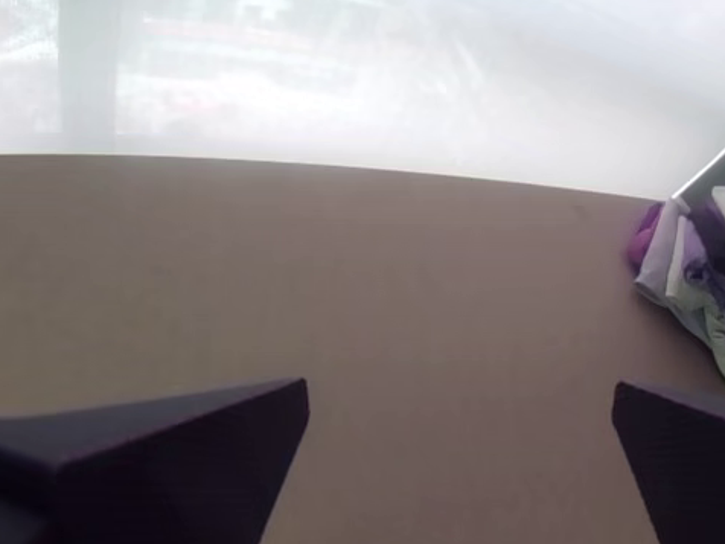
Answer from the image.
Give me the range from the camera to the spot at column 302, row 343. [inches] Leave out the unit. 19.0
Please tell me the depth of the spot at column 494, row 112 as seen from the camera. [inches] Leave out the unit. 31.3
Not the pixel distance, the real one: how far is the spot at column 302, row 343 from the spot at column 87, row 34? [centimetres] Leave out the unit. 44.6
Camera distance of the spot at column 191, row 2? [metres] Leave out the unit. 0.533
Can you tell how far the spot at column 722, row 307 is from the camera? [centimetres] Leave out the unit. 61.9
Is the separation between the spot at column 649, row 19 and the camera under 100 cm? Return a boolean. True
